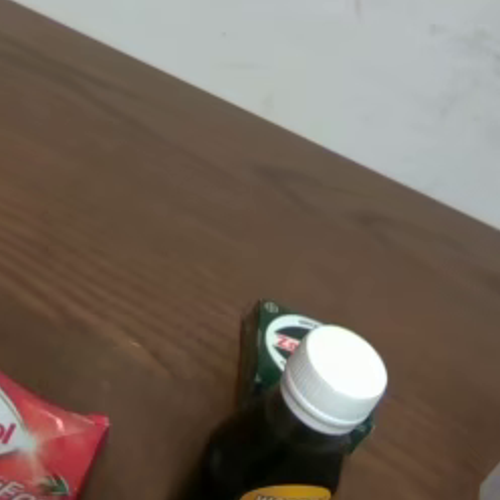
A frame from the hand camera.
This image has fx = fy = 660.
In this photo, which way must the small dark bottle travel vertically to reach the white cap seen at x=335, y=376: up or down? Up
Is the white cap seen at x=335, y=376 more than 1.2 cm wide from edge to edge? Yes
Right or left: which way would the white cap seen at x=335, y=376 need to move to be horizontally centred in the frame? Left
